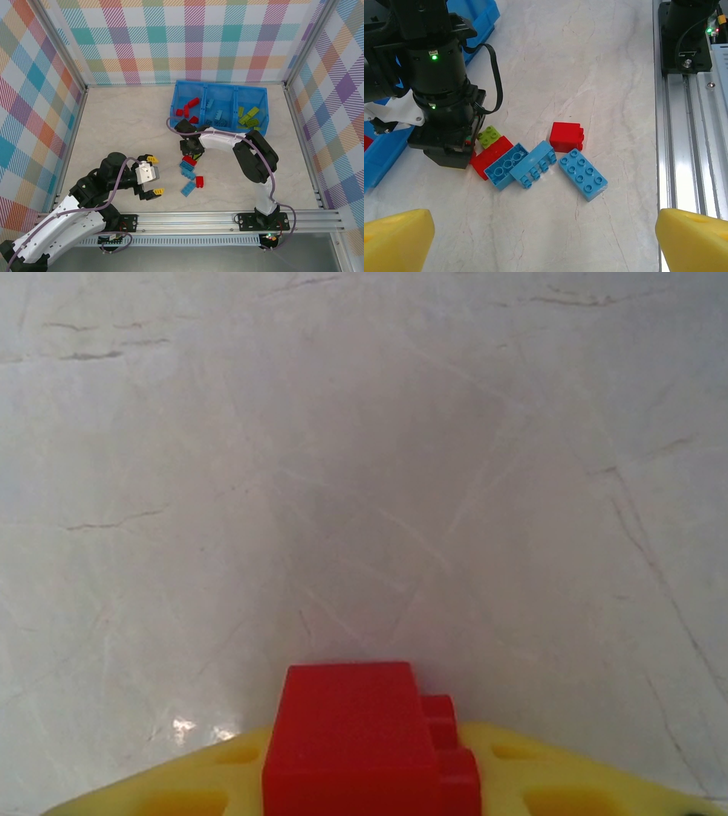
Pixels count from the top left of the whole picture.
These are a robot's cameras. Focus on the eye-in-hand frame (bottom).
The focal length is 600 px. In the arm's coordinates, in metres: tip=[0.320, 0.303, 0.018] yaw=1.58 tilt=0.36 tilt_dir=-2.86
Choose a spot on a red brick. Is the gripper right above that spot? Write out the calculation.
Red brick: pixel (364, 771)
Where the gripper would land: (374, 753)
Offset right in the picture ≈ 0.002 m
Offset up in the picture ≈ 0.011 m (measured parallel to the ground, though from here the point appears below the landing spot)
Picture right, in the arm's axes = (cos(yaw), sin(yaw)) = (cos(1.58), sin(1.58)) = (-0.009, 1.000)
Picture up, in the arm's axes = (-sin(yaw), cos(yaw)) = (-1.000, -0.009)
Move = offset right * picture right + offset up * picture up = 0.002 * (-0.009, 1.000) + 0.011 * (-1.000, -0.009) = (-0.011, 0.002) m
Target = tip + move = (0.320, 0.303) + (-0.011, 0.002) = (0.309, 0.305) m
Distance to move = sqrt((-0.011)^2 + 0.002^2) = 0.011 m
Lined up (within 0.02 m)? 0.011 < 0.02, so yes
